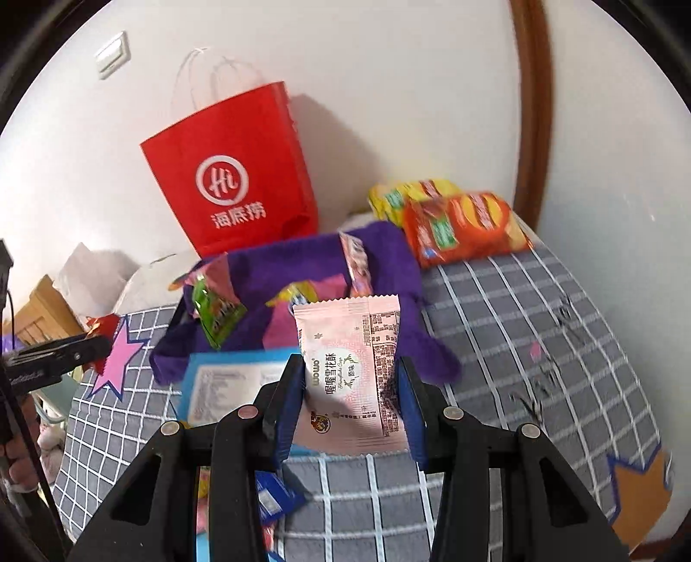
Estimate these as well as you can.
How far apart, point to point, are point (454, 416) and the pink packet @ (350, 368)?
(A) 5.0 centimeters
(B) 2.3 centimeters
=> A
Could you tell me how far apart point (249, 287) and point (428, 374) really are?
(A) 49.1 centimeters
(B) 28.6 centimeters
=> B
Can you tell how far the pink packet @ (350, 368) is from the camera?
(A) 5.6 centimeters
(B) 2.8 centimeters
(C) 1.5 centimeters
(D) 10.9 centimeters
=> D
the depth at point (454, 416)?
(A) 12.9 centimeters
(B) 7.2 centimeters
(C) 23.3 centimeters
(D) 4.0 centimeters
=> B
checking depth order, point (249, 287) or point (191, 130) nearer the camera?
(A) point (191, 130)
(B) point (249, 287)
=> A
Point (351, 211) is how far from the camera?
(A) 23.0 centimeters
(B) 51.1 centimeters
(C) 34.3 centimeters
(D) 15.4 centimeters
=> B
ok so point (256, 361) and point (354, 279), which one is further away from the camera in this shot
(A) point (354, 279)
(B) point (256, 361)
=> A
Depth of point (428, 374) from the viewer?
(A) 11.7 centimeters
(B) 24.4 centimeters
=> B
